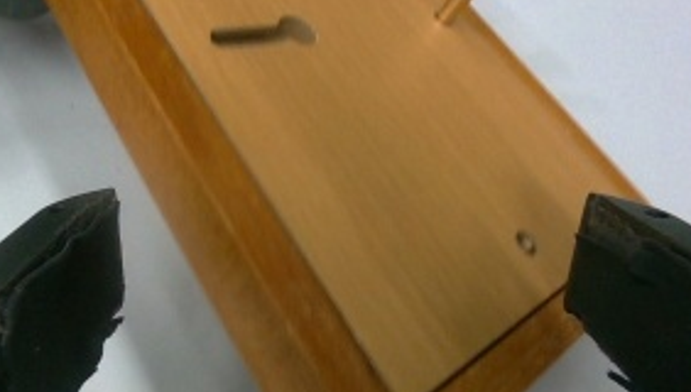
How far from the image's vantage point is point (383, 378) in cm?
8.9

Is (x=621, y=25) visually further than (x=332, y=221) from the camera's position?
Yes

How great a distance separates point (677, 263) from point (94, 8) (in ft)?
0.390

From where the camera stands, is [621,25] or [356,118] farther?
[621,25]

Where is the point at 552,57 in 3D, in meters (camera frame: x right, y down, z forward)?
(0.073, -0.050, 0.198)

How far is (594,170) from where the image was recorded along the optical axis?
15.4cm

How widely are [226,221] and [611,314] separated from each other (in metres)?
0.067

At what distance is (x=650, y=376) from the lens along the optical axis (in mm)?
77

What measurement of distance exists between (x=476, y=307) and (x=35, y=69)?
15.2cm

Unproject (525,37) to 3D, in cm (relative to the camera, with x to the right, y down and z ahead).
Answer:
(6.4, -5.7, 19.9)

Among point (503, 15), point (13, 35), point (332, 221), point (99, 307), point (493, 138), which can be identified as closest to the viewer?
point (99, 307)

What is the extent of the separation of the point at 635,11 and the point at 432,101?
4.98 inches

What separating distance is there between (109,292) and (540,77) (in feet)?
0.542

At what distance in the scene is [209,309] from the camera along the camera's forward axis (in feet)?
0.469

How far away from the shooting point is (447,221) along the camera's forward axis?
11.5cm

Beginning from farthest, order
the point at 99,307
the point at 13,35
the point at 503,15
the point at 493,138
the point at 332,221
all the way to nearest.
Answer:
the point at 503,15 → the point at 13,35 → the point at 493,138 → the point at 332,221 → the point at 99,307

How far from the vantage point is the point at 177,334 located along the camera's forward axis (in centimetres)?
13.9

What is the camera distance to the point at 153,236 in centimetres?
14.8

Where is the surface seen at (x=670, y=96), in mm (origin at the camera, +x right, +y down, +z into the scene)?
(113, -35, 199)

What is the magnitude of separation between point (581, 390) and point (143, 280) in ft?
0.405

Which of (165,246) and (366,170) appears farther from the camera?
(165,246)

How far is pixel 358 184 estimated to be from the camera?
10.9 centimetres

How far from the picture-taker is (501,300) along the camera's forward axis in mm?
111
